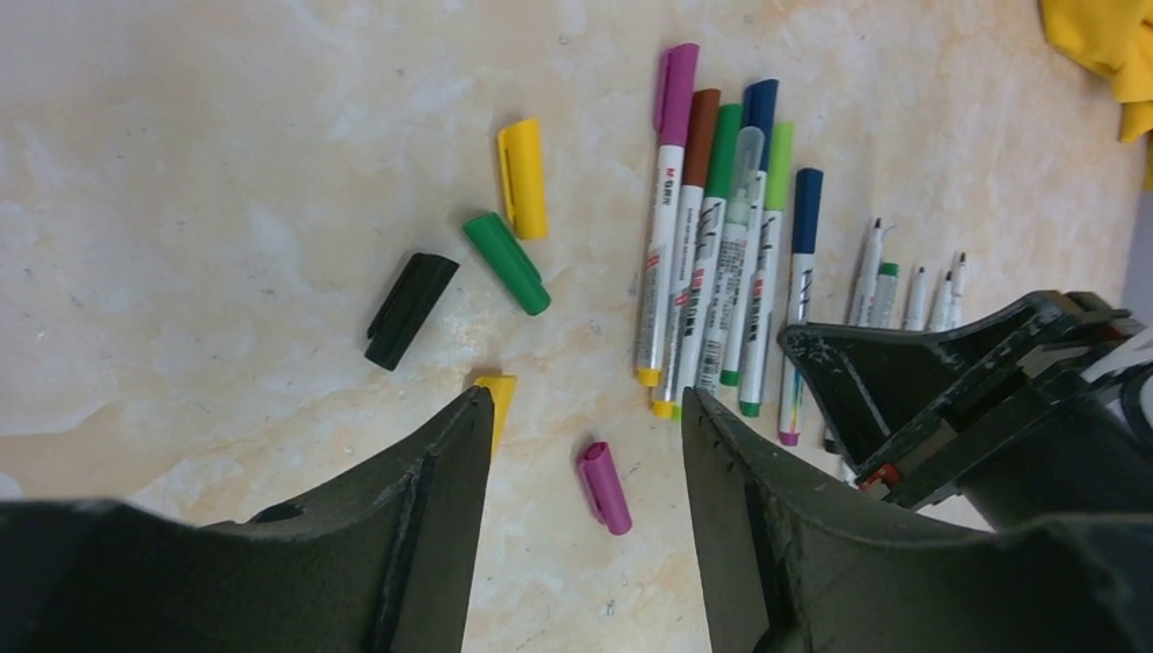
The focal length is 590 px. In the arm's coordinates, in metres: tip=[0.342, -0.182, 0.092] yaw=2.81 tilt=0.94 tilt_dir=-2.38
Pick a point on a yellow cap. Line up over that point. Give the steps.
Yellow cap: pixel (518, 139)
Going straight down, the gripper lands at: (473, 367)
Error right in the picture ≈ 0.012 m
Error up in the picture ≈ 0.080 m
Picture right, in the arm's axes = (cos(yaw), sin(yaw)) = (cos(2.81), sin(2.81)) = (-0.946, 0.326)
Picture up, in the arm's axes = (-sin(yaw), cos(yaw)) = (-0.326, -0.946)
Move = error right × picture right + error up × picture up = 0.012 × (-0.946, 0.326) + 0.080 × (-0.326, -0.946) = (-0.037, -0.072) m
Target = tip + move = (0.342, -0.182) + (-0.037, -0.072) = (0.305, -0.254) m
Distance to move = √((-0.037)² + (-0.072)²) = 0.081 m
Lined up before the move (within 0.02 m)? 0.081 ≥ 0.02, so no
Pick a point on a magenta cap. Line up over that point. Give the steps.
Magenta cap: pixel (679, 60)
Going straight down, the gripper lands at: (473, 367)
Error right in the picture ≈ 0.083 m
Error up in the picture ≈ 0.122 m
Picture right, in the arm's axes = (cos(yaw), sin(yaw)) = (cos(2.81), sin(2.81)) = (-0.946, 0.326)
Picture up, in the arm's axes = (-sin(yaw), cos(yaw)) = (-0.326, -0.946)
Move = error right × picture right + error up × picture up = 0.083 × (-0.946, 0.326) + 0.122 × (-0.326, -0.946) = (-0.118, -0.088) m
Target = tip + move = (0.342, -0.182) + (-0.118, -0.088) = (0.224, -0.270) m
Distance to move = √((-0.118)² + (-0.088)²) = 0.147 m
Lined up before the move (within 0.02 m)? 0.147 ≥ 0.02, so no
